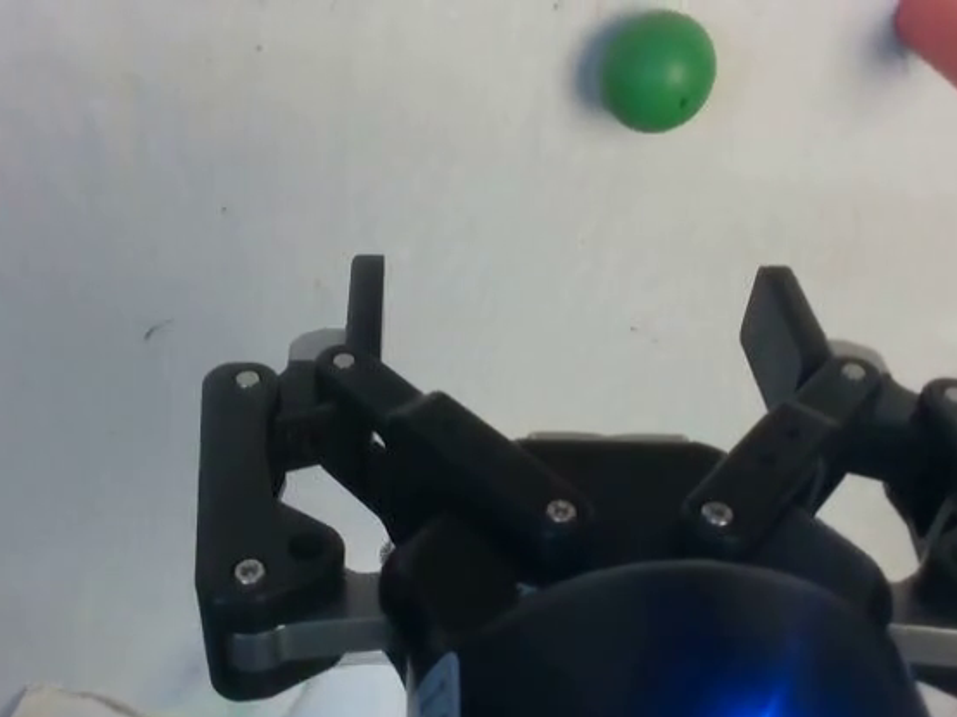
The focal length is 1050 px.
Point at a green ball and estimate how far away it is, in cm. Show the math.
Position in the image: (657, 71)
Edges: (602, 71), (716, 71)
Size in the image = 716 - 602 = 114 px
Physical size ≈ 4.1 cm
Distance = focal length · physical size / size in the image = 1050 · 4.1 / 114 = 37.8 cm
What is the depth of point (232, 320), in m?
0.481
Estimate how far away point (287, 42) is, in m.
0.401
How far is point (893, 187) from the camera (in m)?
0.468
